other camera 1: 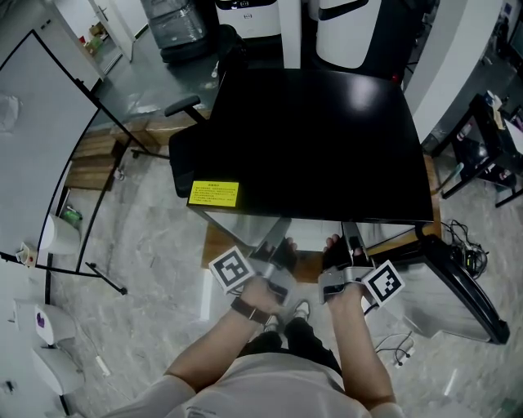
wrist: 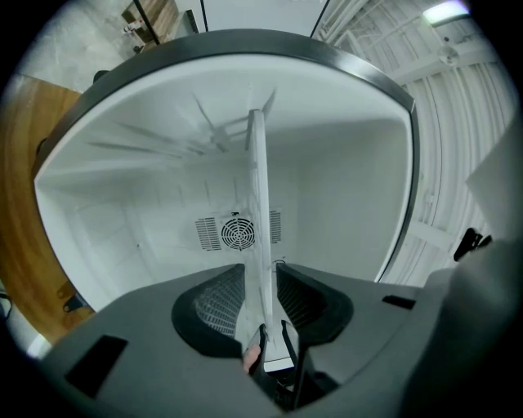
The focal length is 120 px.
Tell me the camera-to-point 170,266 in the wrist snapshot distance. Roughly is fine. 11 inches
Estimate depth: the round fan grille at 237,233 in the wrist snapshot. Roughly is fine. 11 inches
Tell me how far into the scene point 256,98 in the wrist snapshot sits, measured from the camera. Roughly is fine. 3 inches
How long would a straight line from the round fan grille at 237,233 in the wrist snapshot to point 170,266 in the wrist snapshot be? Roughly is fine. 9 inches
